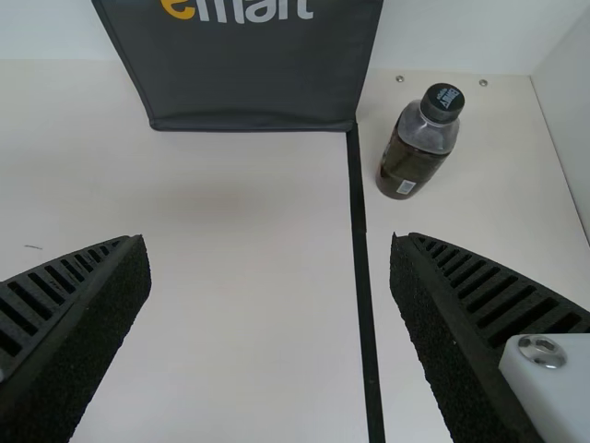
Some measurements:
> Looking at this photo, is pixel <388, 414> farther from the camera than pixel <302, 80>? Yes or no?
No.
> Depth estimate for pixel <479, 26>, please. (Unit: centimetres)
That's 52.3cm.
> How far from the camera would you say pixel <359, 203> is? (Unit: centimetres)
Roughly 48.8cm from the viewpoint.
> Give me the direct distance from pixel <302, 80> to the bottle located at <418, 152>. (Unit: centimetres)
My estimate is 16.8cm.
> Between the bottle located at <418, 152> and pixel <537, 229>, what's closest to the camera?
That would be the bottle located at <418, 152>.
